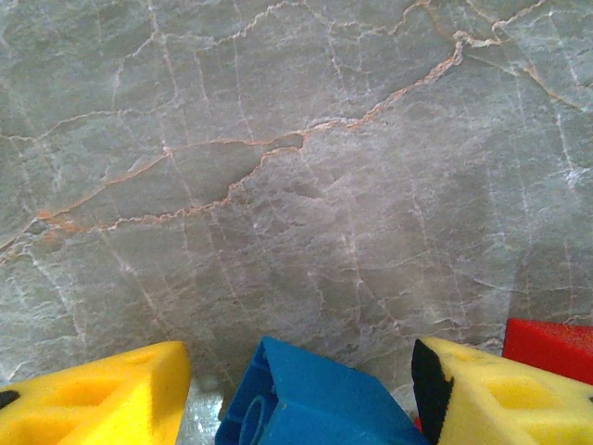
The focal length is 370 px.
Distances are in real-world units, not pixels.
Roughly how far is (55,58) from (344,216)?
0.087 m

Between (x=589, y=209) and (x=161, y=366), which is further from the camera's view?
(x=589, y=209)

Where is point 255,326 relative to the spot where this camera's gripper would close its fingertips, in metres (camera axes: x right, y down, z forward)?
(-0.012, -0.006, 0.009)

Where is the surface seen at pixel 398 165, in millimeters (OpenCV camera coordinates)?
(31, -17, 105)

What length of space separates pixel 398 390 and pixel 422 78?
3.62 inches

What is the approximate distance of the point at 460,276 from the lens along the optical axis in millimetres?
108

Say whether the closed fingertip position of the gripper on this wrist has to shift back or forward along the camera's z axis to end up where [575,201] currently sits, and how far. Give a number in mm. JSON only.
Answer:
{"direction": "forward", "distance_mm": 18}

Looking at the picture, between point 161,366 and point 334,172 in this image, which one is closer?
point 161,366

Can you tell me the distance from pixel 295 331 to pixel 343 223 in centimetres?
3.4

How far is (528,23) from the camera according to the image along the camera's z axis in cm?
10.6

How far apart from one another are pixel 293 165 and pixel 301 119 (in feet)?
0.043

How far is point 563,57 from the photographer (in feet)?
0.355

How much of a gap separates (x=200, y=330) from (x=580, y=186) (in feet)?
0.399

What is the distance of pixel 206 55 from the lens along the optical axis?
0.320 feet

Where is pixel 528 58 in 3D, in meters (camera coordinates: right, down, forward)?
(0.070, -0.049, 0.107)

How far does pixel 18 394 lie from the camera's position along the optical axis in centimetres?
6.6

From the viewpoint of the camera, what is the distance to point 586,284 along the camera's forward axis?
0.113m

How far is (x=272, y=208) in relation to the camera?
0.333 ft

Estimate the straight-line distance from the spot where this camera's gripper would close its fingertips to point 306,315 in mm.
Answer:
14

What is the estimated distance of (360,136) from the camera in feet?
0.338

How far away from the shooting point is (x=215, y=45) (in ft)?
0.320

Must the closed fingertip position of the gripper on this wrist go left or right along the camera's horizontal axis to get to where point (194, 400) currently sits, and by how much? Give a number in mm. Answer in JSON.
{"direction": "left", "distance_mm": 29}

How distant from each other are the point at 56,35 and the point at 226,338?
0.092 metres

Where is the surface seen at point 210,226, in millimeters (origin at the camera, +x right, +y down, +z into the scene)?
(-22, 1, 100)

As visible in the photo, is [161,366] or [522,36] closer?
[161,366]
